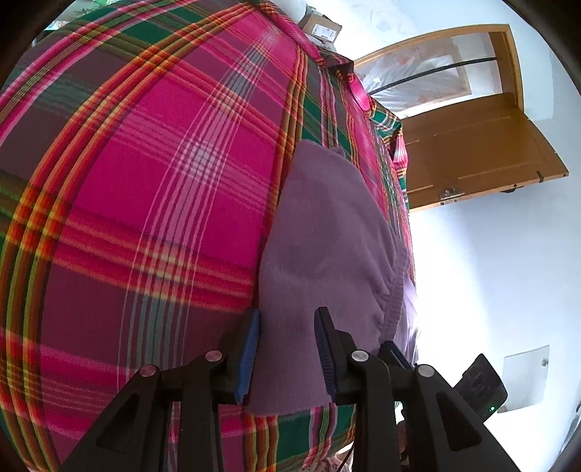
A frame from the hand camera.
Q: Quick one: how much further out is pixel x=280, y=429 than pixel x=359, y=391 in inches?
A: 2.1
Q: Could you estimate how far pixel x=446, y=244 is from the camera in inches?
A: 50.4
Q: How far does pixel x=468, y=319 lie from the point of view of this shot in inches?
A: 41.7
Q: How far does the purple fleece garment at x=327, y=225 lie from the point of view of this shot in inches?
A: 6.2
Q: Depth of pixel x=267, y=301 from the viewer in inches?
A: 5.0
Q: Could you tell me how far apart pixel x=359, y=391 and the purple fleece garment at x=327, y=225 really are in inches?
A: 4.5
